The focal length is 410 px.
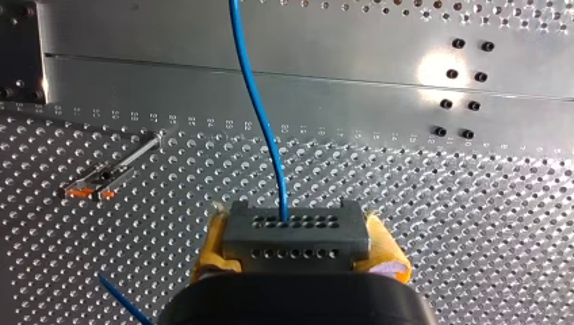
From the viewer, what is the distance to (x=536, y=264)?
493mm

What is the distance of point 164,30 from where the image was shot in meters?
0.407

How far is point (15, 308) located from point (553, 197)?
2.156ft

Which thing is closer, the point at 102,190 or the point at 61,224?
the point at 102,190

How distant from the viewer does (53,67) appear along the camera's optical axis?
418mm

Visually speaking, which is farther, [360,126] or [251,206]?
[251,206]

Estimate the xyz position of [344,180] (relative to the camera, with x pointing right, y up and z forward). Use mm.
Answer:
(63, -8, 461)

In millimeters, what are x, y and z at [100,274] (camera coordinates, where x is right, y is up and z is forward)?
(-225, -120, 491)

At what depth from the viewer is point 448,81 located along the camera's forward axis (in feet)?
1.393

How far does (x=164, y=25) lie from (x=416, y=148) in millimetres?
292

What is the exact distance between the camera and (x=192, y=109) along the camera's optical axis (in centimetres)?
43.2

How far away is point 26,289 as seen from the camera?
19.74 inches

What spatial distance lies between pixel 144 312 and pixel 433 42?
0.457 meters

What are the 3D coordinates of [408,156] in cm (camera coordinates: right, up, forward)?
(13.2, 1.9, 45.0)

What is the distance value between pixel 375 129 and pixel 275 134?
0.108 m

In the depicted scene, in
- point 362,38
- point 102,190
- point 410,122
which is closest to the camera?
point 102,190

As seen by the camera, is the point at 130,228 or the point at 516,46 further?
the point at 130,228

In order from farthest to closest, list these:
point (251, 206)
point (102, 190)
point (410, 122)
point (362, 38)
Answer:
point (251, 206)
point (410, 122)
point (362, 38)
point (102, 190)

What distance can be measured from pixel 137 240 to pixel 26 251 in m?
0.131

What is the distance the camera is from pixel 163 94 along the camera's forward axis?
0.427m

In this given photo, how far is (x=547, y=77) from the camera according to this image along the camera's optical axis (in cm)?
42.4

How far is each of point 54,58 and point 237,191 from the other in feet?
0.756

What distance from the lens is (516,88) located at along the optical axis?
42.7 centimetres
